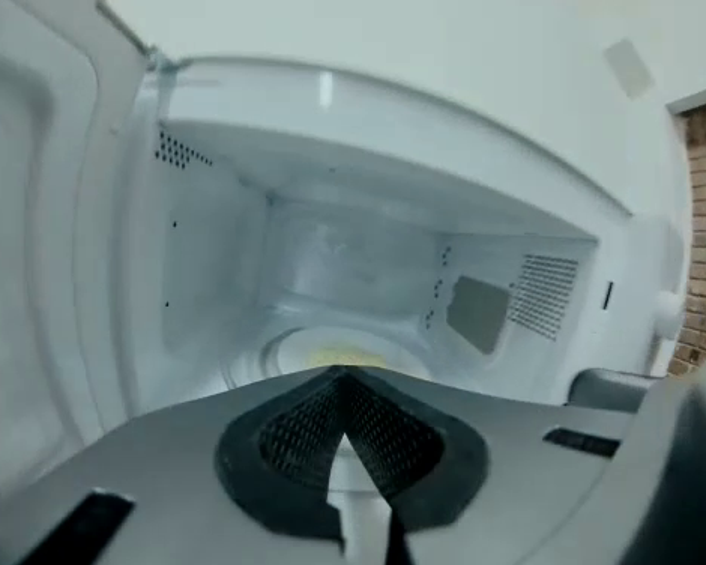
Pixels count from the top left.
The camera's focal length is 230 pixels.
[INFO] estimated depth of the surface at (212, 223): 16 cm
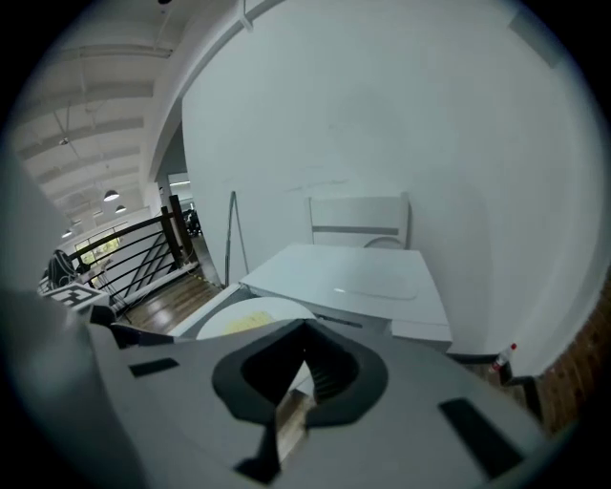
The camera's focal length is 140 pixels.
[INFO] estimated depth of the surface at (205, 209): 101 cm
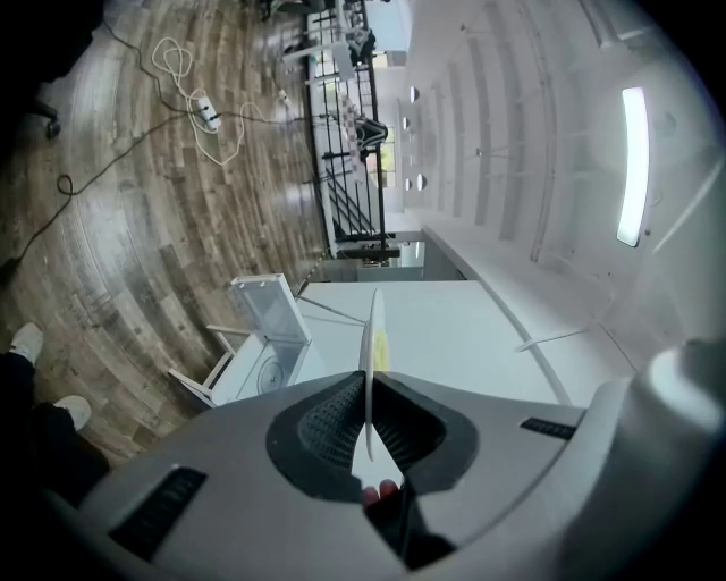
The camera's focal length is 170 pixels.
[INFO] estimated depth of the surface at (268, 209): 134 cm
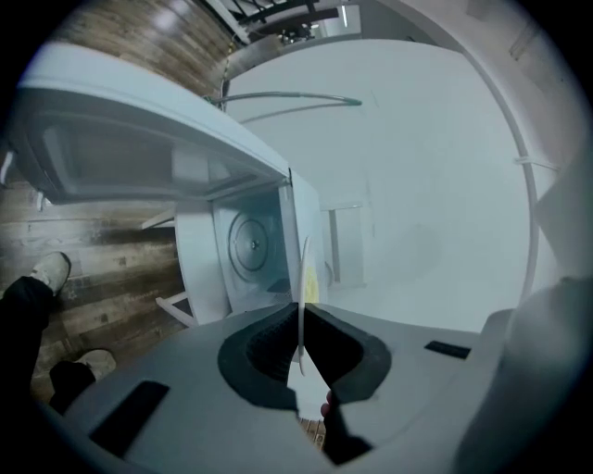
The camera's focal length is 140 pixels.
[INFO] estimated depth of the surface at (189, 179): 18 cm
